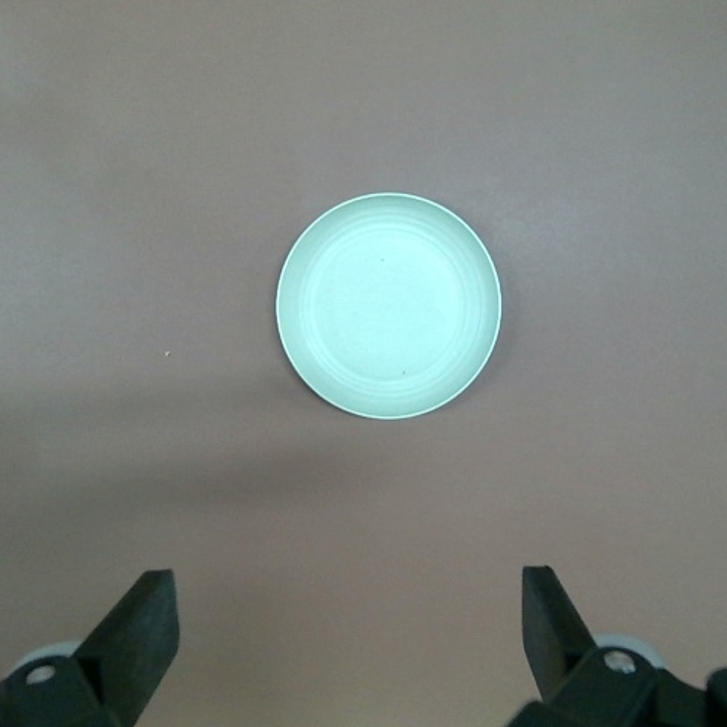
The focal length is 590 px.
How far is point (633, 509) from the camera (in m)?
0.63
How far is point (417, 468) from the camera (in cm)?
63.0
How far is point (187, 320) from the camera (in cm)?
61.4
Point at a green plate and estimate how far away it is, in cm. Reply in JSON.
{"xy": [390, 302], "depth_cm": 60.8}
